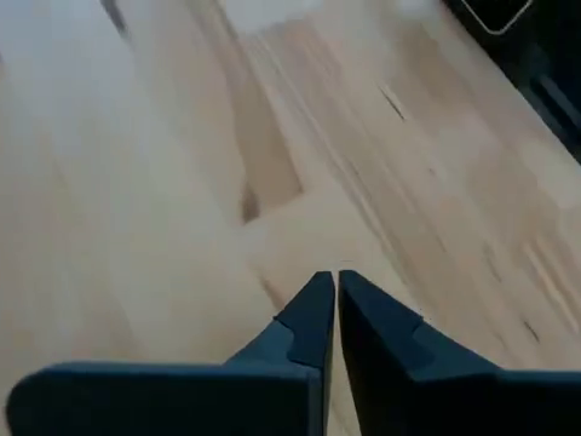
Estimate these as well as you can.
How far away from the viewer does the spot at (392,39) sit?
0.181 m.

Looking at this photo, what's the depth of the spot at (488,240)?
0.155 m.

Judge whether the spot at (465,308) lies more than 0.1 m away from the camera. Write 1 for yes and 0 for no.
1

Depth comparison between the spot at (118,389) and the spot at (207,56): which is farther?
The spot at (207,56).

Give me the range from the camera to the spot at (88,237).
0.132 m.

